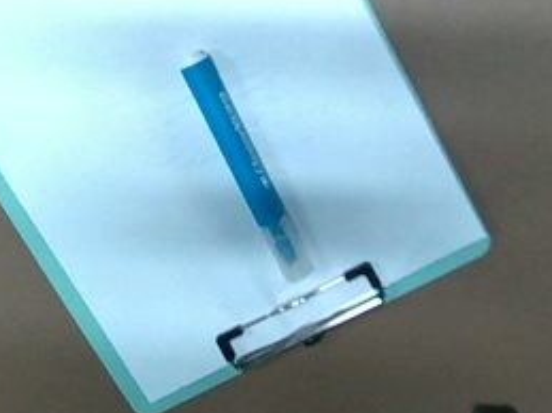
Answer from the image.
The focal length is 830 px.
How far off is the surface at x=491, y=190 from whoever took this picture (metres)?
0.44
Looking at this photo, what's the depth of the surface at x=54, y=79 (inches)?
17
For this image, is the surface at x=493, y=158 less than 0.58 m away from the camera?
Yes.
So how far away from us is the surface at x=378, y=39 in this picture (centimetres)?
41
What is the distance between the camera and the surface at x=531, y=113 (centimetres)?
43
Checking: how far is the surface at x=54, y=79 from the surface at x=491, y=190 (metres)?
0.24
